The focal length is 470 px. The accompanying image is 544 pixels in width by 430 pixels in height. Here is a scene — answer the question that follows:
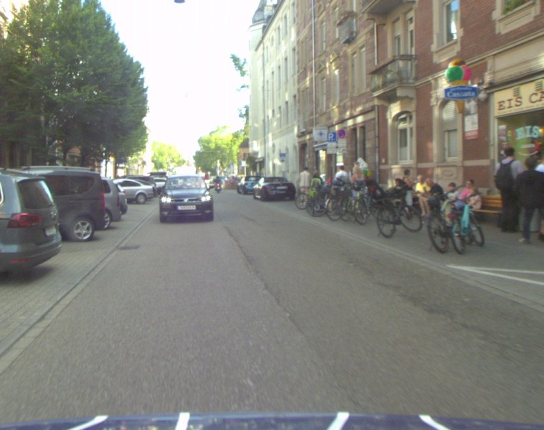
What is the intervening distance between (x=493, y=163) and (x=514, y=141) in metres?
0.74

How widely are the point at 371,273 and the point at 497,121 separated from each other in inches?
292

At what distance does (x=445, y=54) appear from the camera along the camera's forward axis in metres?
15.4

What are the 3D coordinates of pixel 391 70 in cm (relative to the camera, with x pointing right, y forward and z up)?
(443, 1935, 575)

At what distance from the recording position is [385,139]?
2020 centimetres

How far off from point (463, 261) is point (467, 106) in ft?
23.3

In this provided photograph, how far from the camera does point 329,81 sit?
27.3 meters

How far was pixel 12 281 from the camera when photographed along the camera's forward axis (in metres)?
6.08

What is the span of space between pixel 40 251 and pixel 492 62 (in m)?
12.2

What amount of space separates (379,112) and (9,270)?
57.1ft

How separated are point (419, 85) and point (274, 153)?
28.7 meters

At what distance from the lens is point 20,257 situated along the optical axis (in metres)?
6.11

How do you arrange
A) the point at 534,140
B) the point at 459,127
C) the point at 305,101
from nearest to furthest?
the point at 534,140, the point at 459,127, the point at 305,101

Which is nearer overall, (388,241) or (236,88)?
(388,241)

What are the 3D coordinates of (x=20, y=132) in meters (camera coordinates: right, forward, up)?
(-16.34, 27.52, 5.26)

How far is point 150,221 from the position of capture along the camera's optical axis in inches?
675

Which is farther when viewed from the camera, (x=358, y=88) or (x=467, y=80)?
(x=358, y=88)

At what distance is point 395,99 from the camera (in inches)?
749

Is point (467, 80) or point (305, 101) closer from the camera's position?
point (467, 80)

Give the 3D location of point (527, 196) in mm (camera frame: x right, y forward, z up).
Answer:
(4634, 9926, 415)

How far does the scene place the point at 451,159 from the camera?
1615cm

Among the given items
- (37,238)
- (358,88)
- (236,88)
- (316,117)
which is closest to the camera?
(37,238)

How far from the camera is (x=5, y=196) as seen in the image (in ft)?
20.0
